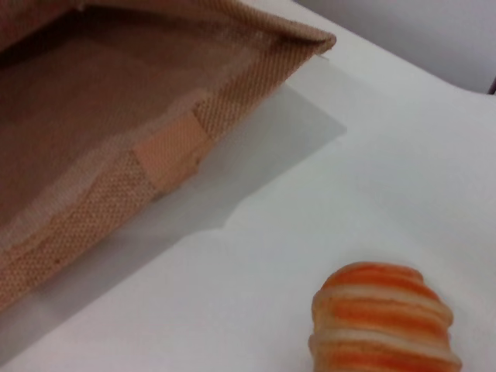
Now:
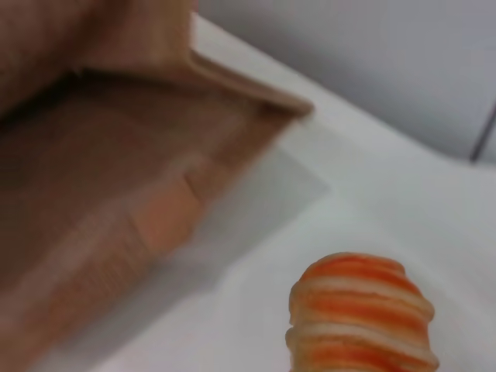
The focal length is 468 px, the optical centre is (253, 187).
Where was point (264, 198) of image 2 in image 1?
[275, 139]
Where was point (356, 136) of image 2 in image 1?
[374, 79]
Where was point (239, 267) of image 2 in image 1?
[246, 207]
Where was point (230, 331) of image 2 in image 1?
[234, 270]
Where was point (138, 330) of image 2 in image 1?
[137, 265]
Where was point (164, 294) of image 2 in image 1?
[166, 231]
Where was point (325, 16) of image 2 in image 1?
out of view
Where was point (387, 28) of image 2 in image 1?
out of view
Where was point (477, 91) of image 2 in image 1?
out of view
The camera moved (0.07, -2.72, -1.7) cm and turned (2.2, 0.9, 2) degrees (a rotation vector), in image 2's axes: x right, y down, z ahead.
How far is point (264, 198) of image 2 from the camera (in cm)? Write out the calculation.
In image 1: (275, 139)
Lens distortion: small
With the camera's turn undone = (275, 139) rotated by (-2.2, -0.9, -2) degrees = (266, 157)
Parallax in y = 157 - 198 = -41 px
Pixels from centre = 157 - 187 = -30 px
Depth = (focal length × move down - pixels from centre × move ahead) / parallax = (468 × (-2.72) - (-30) × (-1.7)) / (-41) = (-1272.96 - 51) / (-41) = -1323.96 / (-41) = 32.3 cm
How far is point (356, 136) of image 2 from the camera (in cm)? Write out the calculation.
In image 1: (374, 79)
Lens distortion: small
With the camera's turn undone = (374, 79) rotated by (-2.2, -0.9, -2) degrees = (362, 94)
Parallax in y = 94 - 136 = -42 px
Pixels from centre = 94 - 187 = -93 px
Depth = (focal length × move down - pixels from centre × move ahead) / parallax = (468 × (-2.72) - (-93) × (-1.7)) / (-42) = (-1272.96 - 158.1) / (-42) = -1431.06 / (-42) = 34.1 cm
